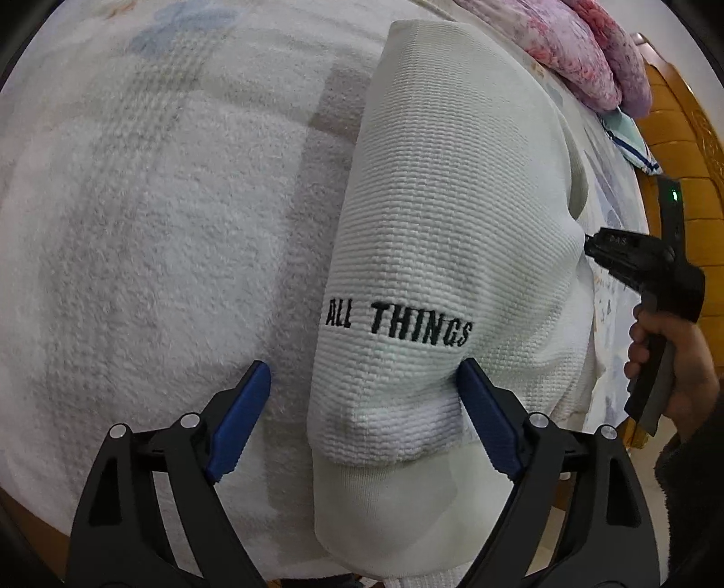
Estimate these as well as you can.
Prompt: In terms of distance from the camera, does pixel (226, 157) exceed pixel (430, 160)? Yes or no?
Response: Yes.

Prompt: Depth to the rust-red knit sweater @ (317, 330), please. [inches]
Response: Not in this picture.

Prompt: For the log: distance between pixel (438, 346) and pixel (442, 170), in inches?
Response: 2.5in.

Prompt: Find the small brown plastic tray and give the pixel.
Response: Not in view.

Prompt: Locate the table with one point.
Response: Table not visible.

